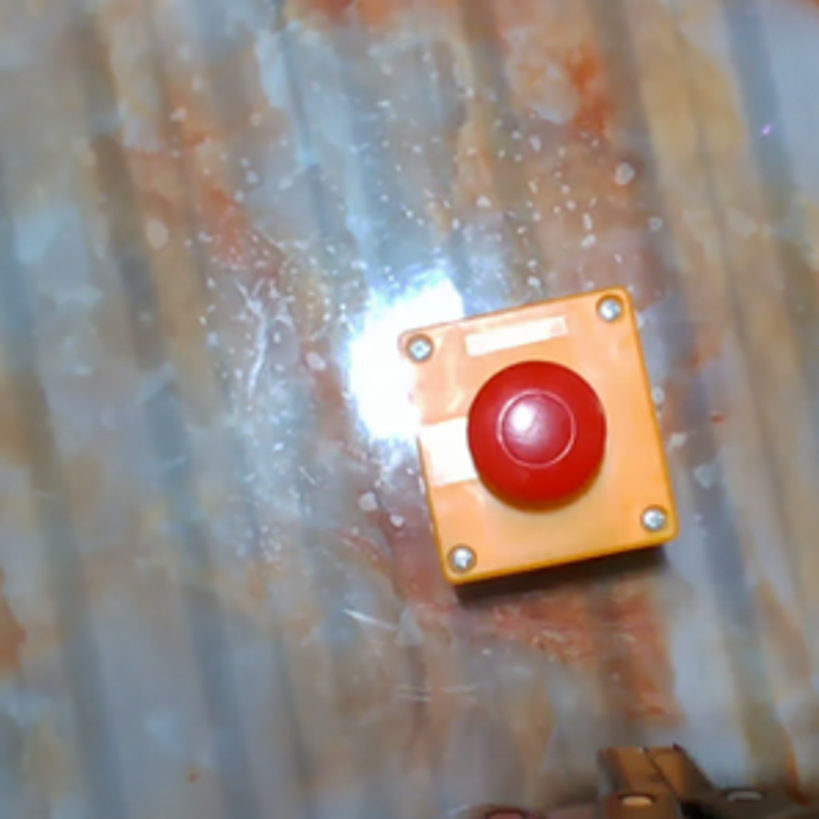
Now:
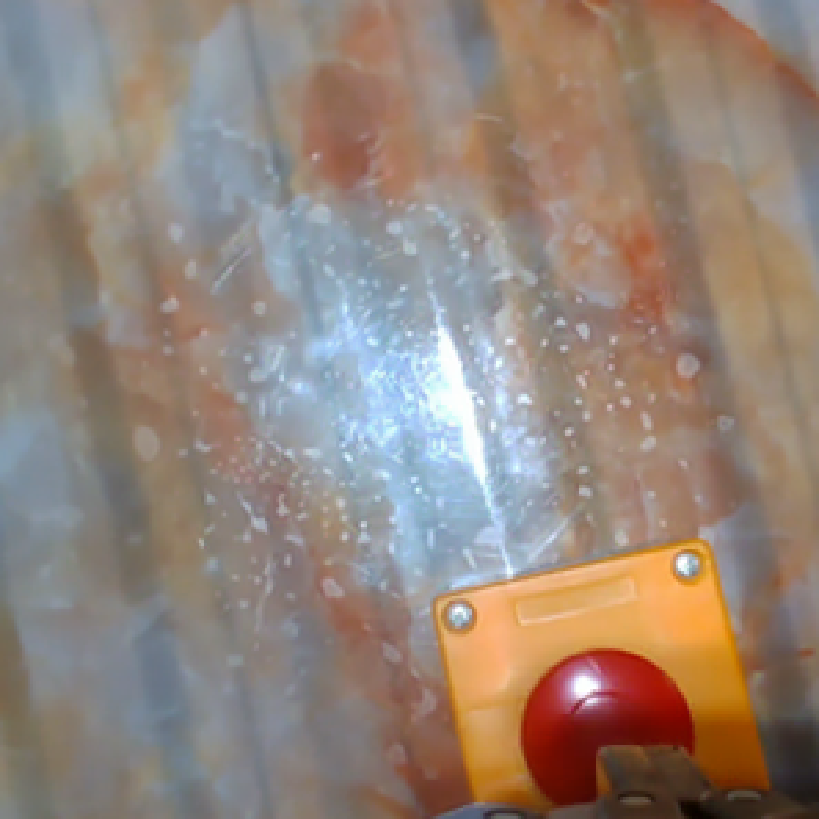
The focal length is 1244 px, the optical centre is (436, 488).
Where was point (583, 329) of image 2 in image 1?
[535, 141]
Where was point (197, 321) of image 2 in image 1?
[201, 129]
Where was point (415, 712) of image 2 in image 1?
[384, 466]
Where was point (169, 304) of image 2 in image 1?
[178, 114]
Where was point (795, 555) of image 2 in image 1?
[711, 337]
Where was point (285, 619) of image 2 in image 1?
[274, 386]
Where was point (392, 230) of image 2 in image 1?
[372, 53]
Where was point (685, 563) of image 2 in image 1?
[607, 307]
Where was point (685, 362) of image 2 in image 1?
[622, 171]
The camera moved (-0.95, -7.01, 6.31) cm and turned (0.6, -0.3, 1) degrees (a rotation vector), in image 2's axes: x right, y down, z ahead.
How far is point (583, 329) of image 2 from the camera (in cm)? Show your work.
Match in image 1: (535, 141)
Lens distortion: small
With the camera's turn undone = (535, 141) rotated by (-0.6, 0.3, -1) degrees = (535, 153)
Disparity in y = 153 - 329 = -176 px
Pixels from centre = 153 - 488 = -335 px
Depth = (focal length * move down - pixels from centre * move ahead) / disparity = (1244 * (-7.01) - (-335) * 6.31) / (-176) = (-8720.44 - (-2113.85)) / (-176) = -6606.59 / (-176) = 37.5 cm
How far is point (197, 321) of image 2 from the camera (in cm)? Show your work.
Match in image 1: (201, 129)
Lens distortion: small
With the camera's turn undone = (201, 129) rotated by (-0.6, 0.3, -1) degrees = (202, 147)
Disparity in y = 147 - 321 = -174 px
Pixels from centre = 147 - 488 = -341 px
Depth = (focal length * move down - pixels from centre * move ahead) / disparity = (1244 * (-7.01) - (-341) * 6.31) / (-174) = (-8720.44 - (-2151.71)) / (-174) = -6568.73 / (-174) = 37.8 cm
